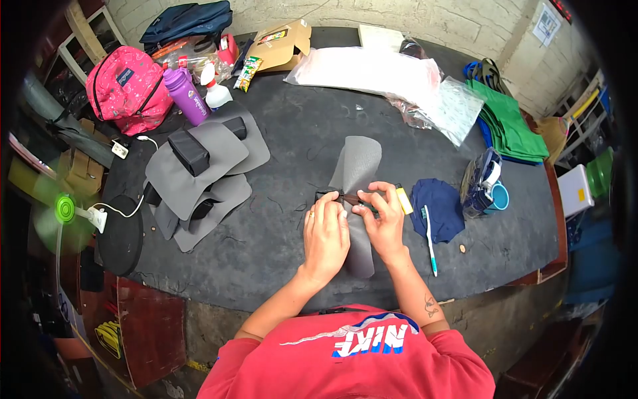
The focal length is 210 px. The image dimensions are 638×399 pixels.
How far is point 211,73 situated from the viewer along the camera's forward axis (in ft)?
1.460

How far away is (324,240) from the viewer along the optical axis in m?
0.290

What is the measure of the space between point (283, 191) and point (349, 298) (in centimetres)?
30.3

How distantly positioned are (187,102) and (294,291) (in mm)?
590

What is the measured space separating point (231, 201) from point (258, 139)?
19.1 cm

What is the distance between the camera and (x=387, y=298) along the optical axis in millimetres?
416

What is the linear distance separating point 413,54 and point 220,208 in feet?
2.797

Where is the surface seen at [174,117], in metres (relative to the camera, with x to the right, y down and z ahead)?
(-0.544, -0.312, 0.609)

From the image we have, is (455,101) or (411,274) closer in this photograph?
(411,274)

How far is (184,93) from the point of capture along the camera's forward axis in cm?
45.3

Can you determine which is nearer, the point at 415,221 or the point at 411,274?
the point at 411,274

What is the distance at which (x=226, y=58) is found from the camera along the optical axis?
62.3cm

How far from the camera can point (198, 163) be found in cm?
40.4

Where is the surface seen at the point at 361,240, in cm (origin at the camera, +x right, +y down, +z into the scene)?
(8.1, 7.2, 34.3)

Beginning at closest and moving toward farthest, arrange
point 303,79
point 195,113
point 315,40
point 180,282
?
1. point 180,282
2. point 195,113
3. point 303,79
4. point 315,40

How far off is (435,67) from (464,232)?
19.97 inches

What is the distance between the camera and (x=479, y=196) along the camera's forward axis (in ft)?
1.263

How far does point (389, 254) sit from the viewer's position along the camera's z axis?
1.044 ft

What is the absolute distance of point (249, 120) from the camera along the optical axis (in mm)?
561

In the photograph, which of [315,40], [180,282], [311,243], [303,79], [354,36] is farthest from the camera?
[354,36]

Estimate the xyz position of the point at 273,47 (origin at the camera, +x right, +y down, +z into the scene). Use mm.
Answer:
(-145, -532, 567)

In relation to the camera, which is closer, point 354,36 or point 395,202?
point 395,202

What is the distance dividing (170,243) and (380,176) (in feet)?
2.024
